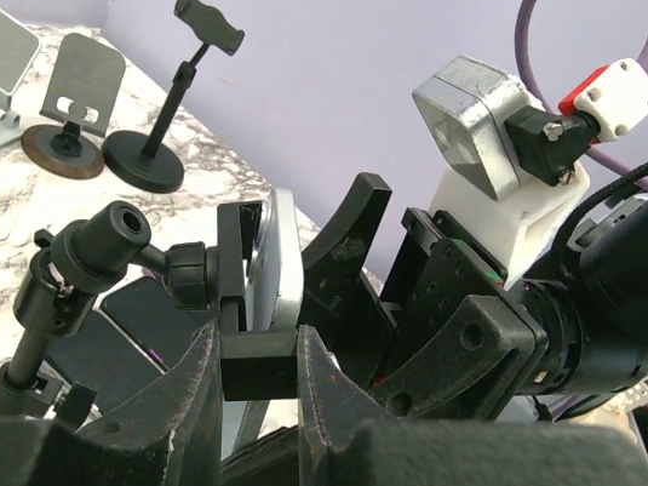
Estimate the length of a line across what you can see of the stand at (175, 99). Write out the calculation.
True size ≈ 22.7 cm
Edges: (132, 185), (219, 13)
Size in the image = √((219 - 132)² + (185 - 13)²) = 193 px
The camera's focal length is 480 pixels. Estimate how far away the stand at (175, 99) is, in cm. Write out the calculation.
Distance = focal length × true size / size in the image = 480 × 22.7 / 193 = 56.5 cm
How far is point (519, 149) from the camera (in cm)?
15.7
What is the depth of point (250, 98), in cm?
80.4
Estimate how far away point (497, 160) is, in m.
0.160
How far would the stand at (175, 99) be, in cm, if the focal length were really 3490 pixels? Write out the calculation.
Distance = focal length × true size / size in the image = 3490 × 22.7 / 193 = 410.5 cm
